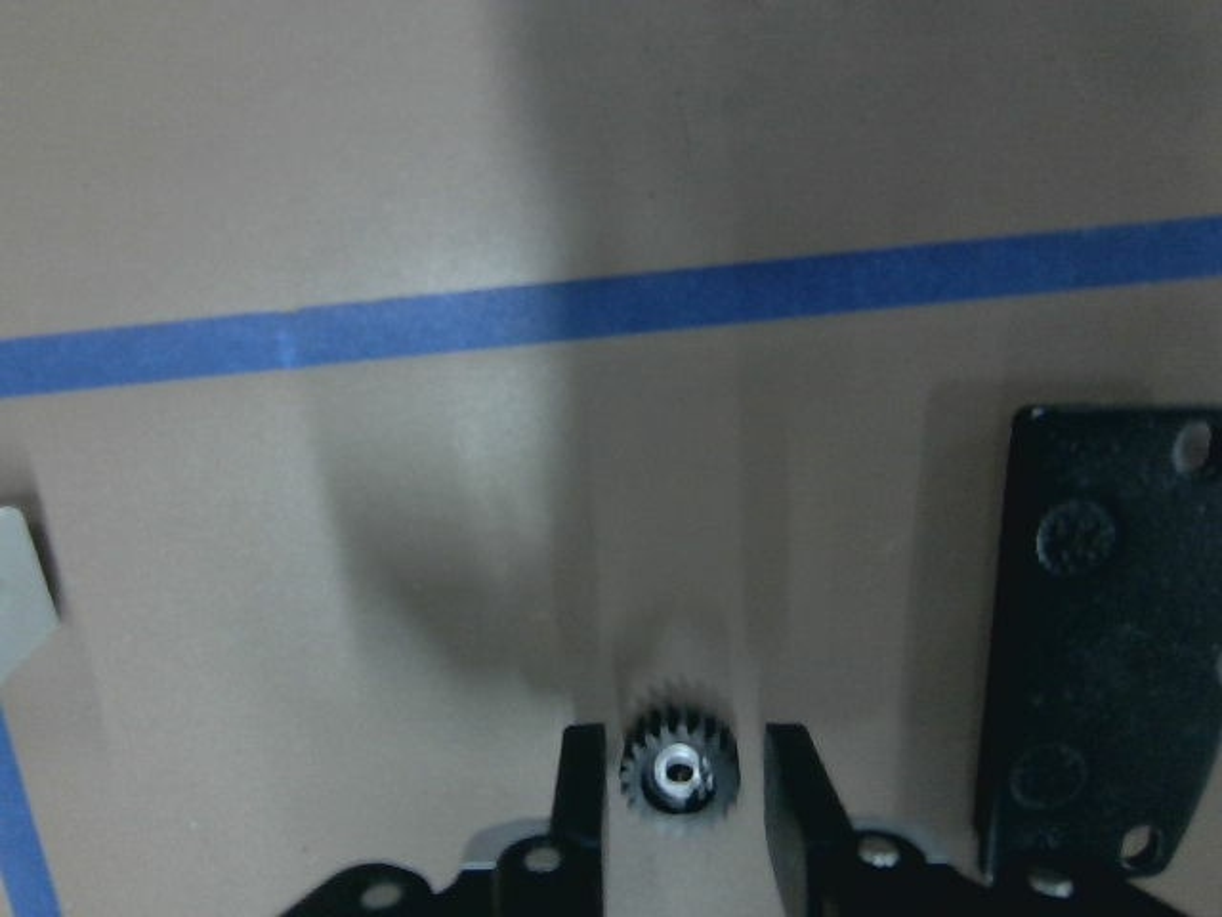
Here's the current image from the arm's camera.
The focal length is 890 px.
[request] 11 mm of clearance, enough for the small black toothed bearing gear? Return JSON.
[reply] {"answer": false}
